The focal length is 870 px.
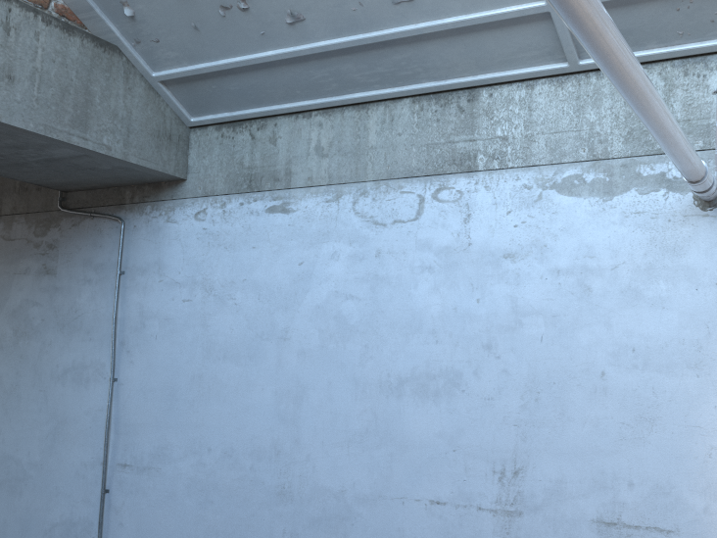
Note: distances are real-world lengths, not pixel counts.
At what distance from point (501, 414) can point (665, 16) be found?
6.82 feet

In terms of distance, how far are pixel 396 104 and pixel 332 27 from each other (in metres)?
0.60

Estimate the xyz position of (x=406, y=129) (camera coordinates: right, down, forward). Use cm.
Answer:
(27, -78, 487)

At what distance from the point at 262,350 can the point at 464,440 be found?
136 centimetres

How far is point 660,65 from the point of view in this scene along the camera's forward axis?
4.22 meters

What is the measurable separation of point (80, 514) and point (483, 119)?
3.60 metres

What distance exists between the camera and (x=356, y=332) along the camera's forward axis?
4874mm

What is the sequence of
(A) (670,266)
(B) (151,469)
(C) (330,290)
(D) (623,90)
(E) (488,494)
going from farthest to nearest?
(B) (151,469), (C) (330,290), (E) (488,494), (A) (670,266), (D) (623,90)

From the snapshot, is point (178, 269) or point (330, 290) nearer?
point (330, 290)

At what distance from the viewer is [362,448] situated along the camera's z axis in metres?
4.77

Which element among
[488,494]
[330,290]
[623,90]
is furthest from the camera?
[330,290]

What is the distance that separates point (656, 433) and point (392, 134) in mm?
2112

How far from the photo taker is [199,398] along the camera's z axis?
5.35 metres

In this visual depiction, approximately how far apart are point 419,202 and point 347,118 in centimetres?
72

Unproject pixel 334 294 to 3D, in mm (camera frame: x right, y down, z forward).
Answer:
(-137, 144, 4969)

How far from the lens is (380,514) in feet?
15.3

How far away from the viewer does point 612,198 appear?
4259 mm

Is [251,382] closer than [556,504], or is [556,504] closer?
[556,504]

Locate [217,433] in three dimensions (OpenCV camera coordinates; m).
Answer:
(-0.84, 0.98, 5.25)

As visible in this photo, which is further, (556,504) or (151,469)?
(151,469)

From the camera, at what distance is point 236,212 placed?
5.38m

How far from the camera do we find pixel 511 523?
14.2 feet

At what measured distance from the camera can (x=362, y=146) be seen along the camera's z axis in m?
4.99
